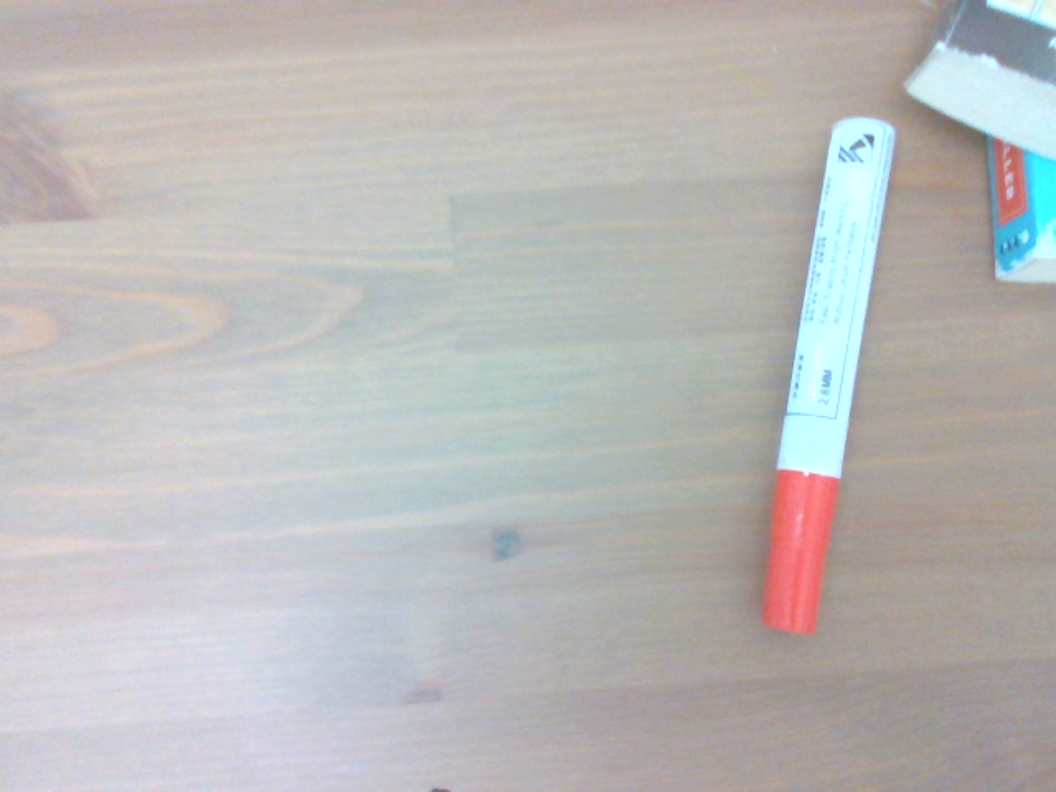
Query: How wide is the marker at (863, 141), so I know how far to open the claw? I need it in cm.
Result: Approximately 1.5 cm
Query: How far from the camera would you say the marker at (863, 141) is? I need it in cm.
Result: Approximately 26.3 cm
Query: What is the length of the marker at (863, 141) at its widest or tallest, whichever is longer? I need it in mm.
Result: Approximately 133 mm
